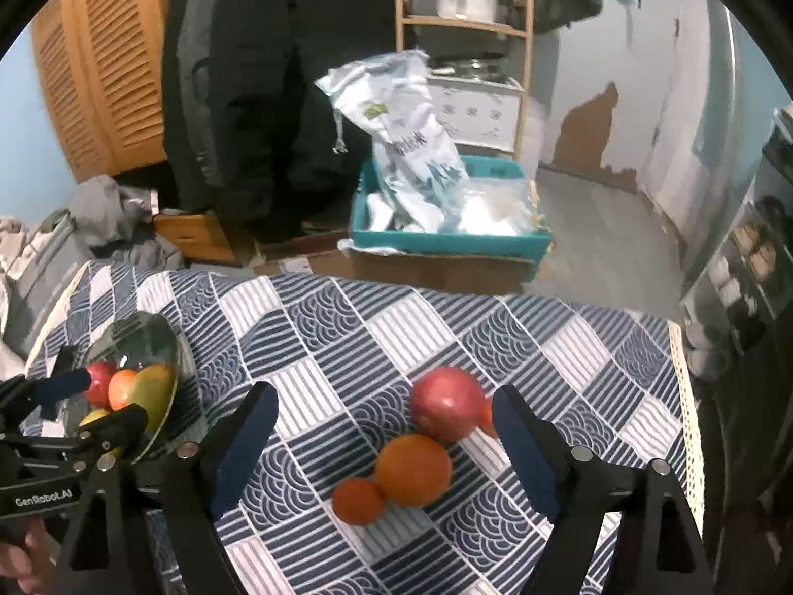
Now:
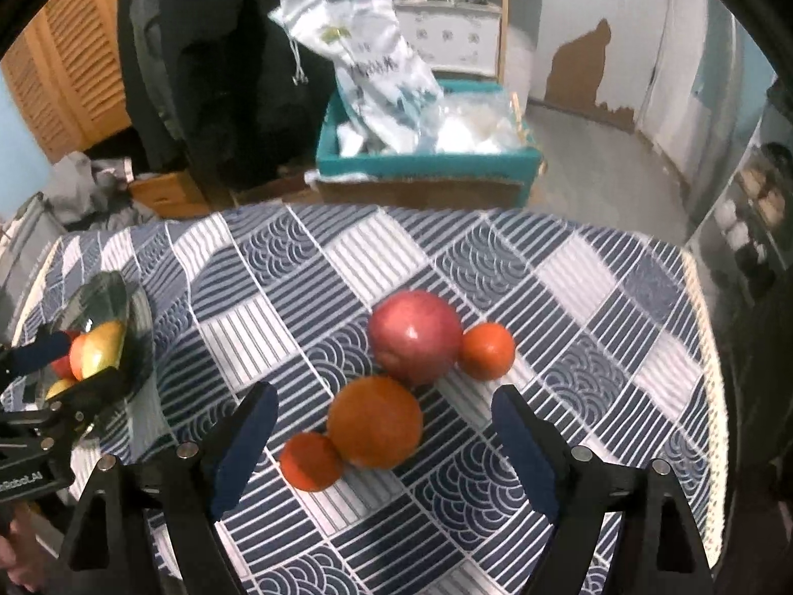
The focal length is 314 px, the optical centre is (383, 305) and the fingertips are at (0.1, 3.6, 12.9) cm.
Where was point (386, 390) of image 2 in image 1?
[423, 445]
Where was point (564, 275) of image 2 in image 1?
[565, 351]
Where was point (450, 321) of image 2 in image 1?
[476, 393]
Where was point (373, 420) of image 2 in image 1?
[414, 468]
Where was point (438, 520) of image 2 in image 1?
[458, 548]
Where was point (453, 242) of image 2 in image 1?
[476, 323]
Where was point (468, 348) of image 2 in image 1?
[486, 411]
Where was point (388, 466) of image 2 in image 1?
[420, 505]
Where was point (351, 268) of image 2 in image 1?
[390, 341]
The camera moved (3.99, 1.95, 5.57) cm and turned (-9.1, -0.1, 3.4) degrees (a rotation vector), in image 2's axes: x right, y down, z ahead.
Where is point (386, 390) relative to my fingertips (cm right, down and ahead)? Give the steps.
Match in image 1: (423, 445)
Lens distortion: too large to triangulate
Depth ≈ 20.6 cm
Right of the camera = (x − centre x) × depth ÷ focal length = (386 − 383) × 20.6 ÷ 314 = 0.2 cm
Down from the camera = (y − centre y) × depth ÷ focal length = (390 − 305) × 20.6 ÷ 314 = 5.6 cm
From the fingertips = (right, down, depth) − fingertips = (0.2, 5.6, 20.6) − (0.1, 3.6, 12.9) = (0.1, 2.0, 7.7) cm
Would the fingertips close on that exact spot? no
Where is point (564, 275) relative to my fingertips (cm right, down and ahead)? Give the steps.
Match in image 1: (565, 351)
Lens distortion: too large to triangulate
Depth ≈ 27.5 cm
Right of the camera ≈ 18.1 cm
Down from the camera ≈ -3.0 cm
From the fingertips = (right, down, depth) − fingertips = (18.1, -3.0, 27.5) − (0.1, 3.6, 12.9) = (18.0, -6.6, 14.6) cm
Would the fingertips close on that exact spot? no
